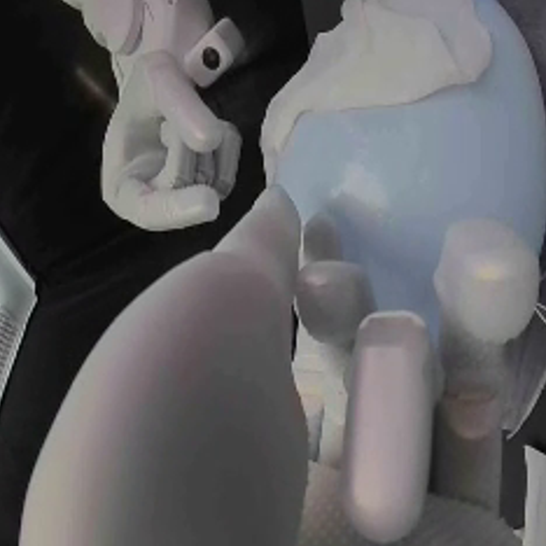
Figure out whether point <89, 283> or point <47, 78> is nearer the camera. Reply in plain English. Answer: Point <47, 78>, I think.
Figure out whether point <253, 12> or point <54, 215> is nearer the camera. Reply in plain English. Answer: Point <253, 12>, I think.
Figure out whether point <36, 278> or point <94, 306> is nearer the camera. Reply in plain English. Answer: Point <94, 306>, I think.
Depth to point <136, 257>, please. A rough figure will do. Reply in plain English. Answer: About 115 centimeters from the camera.
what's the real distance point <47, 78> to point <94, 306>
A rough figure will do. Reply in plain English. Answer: I get 70 centimeters.
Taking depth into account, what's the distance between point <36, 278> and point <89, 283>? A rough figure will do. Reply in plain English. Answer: Somewhere around 40 centimeters.
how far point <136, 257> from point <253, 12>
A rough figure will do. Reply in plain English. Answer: approx 82 centimeters
